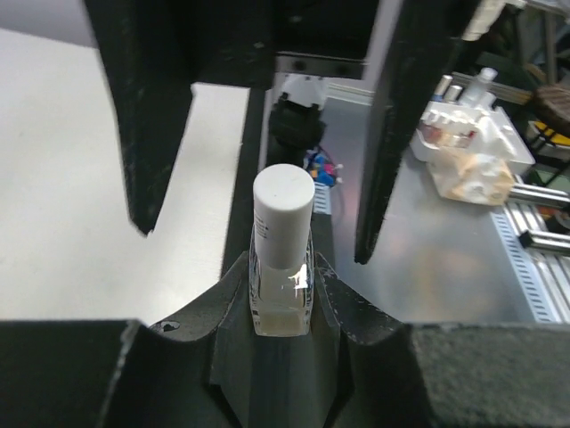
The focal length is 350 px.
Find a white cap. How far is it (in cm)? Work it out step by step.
Position in the image: (283, 187)
Edges: (255, 216), (310, 216)
Apparent size = 310 - 255 = 55 px
Real size ≈ 1.6 cm
Distance = focal length · real size / apparent size = 350 · 1.6 / 55 = 10.2 cm
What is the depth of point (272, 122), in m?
0.525
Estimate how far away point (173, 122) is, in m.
0.136
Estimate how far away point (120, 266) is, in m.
0.458
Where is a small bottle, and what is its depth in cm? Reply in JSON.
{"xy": [477, 88], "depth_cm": 82.3}
